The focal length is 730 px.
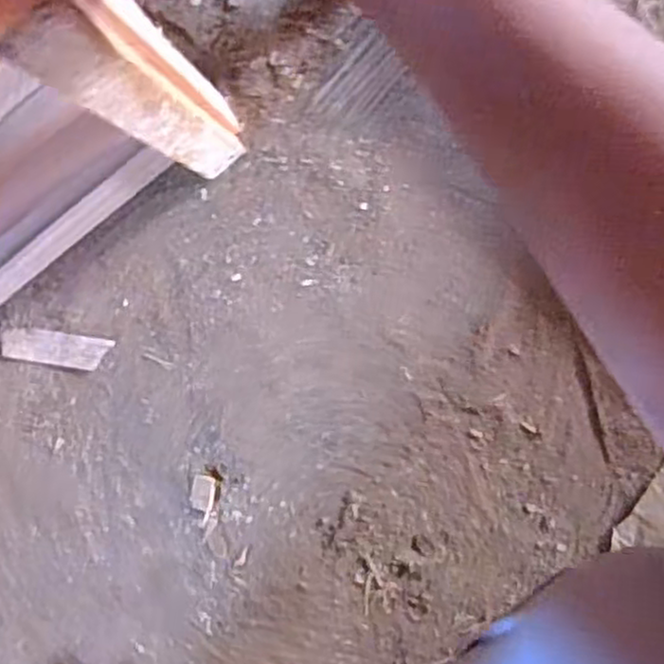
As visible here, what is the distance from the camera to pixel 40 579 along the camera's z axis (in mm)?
629

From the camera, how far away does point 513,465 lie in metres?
0.571

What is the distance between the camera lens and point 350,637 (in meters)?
0.583

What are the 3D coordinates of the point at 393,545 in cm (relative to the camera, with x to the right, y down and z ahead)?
(5.0, 17.2, 58.4)

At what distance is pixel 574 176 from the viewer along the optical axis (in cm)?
24.1

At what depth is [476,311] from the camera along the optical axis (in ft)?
1.879

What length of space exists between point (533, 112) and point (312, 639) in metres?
0.480

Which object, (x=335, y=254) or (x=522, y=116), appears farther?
(x=335, y=254)

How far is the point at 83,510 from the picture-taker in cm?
62.6

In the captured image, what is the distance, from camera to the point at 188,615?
0.602m

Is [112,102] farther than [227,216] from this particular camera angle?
No

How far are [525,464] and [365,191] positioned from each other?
24.7 cm

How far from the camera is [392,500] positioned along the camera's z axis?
0.585m

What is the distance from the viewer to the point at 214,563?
60.2cm

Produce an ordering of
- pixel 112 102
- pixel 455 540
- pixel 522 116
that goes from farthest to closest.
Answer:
pixel 455 540
pixel 112 102
pixel 522 116

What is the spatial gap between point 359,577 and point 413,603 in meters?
0.048

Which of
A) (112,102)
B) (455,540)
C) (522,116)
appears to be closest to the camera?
(522,116)

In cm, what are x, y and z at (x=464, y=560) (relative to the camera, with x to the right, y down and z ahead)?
(10.6, 18.2, 57.6)

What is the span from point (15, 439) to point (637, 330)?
1.800 feet

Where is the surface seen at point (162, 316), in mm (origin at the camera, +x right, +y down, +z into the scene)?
(-140, -12, 611)

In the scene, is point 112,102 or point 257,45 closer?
point 112,102

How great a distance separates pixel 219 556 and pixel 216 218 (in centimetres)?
27.7

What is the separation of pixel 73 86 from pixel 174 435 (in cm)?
31.4
